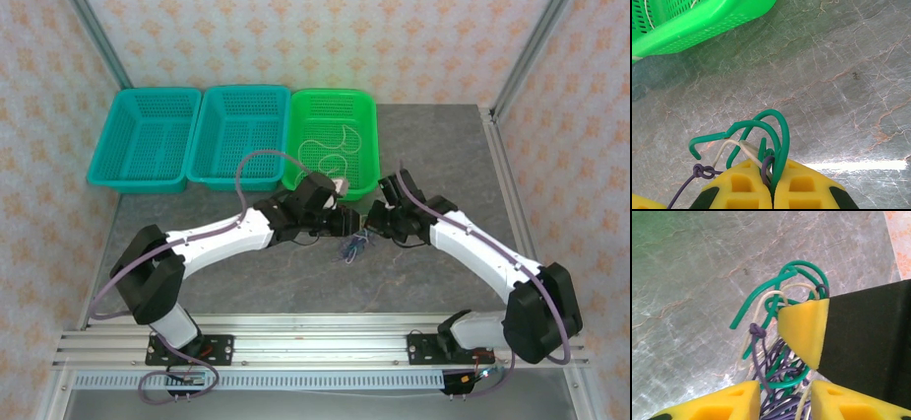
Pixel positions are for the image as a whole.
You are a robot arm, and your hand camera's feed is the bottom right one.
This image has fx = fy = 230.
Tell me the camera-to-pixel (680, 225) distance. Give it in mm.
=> 209
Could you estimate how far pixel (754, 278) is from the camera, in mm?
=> 252
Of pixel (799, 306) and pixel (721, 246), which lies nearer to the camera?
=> pixel (799, 306)
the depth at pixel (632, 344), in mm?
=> 184
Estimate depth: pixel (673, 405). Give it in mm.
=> 199
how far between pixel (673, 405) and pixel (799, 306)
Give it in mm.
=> 150
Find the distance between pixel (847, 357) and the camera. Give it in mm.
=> 102
